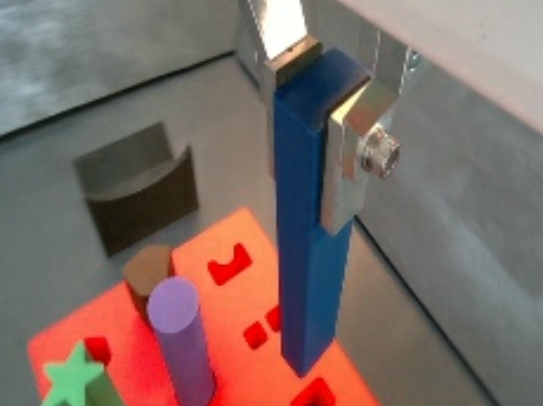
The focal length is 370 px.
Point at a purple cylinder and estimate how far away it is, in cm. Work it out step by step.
Location: (175, 312)
Edge pixels: (162, 348), (204, 339)
Apparent size = sqrt((204 - 162)^2 + (348 - 339)^2) = 43 px
Real size: about 2.7 cm
Depth = focal length * real size / apparent size = 370 * 2.7 / 43 = 23.2 cm
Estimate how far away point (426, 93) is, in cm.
45.2
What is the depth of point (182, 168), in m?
0.43
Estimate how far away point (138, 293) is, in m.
0.30
